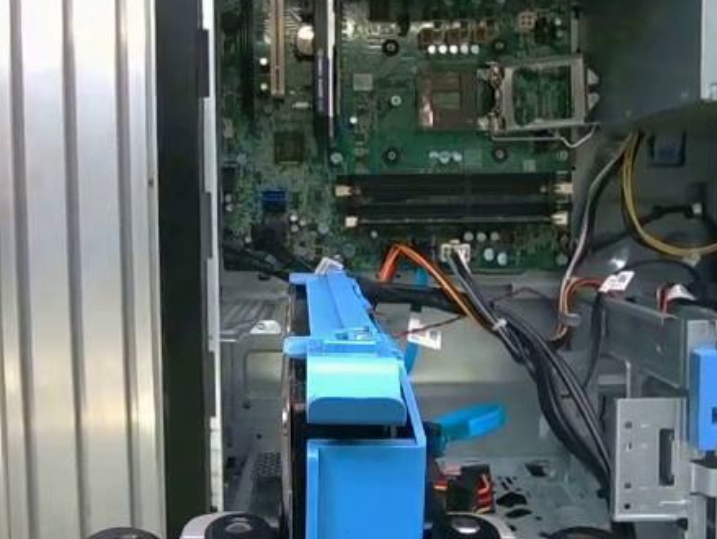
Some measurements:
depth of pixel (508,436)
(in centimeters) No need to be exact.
Around 49 cm.
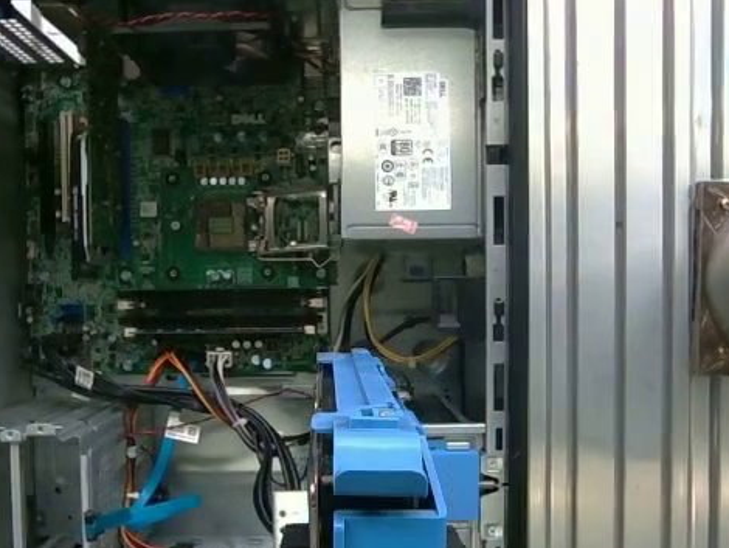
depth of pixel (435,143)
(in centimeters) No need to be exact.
Around 35 cm.
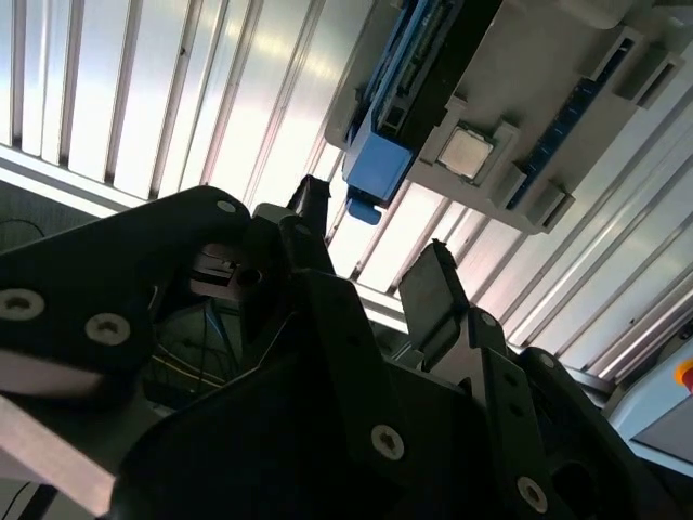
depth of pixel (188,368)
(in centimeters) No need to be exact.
Around 160 cm.
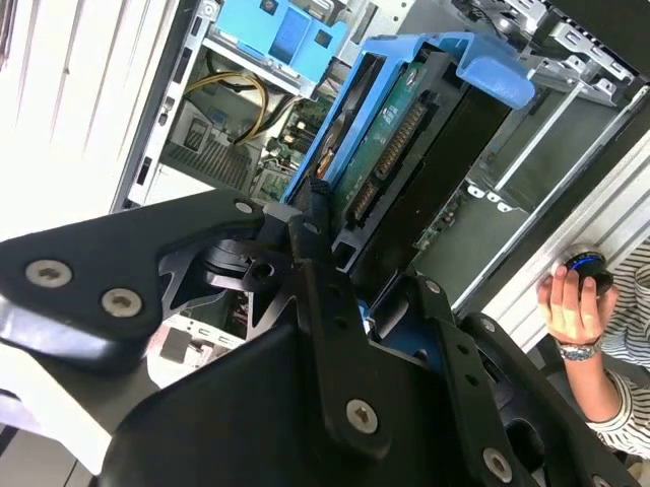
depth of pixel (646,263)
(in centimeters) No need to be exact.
Around 79 cm.
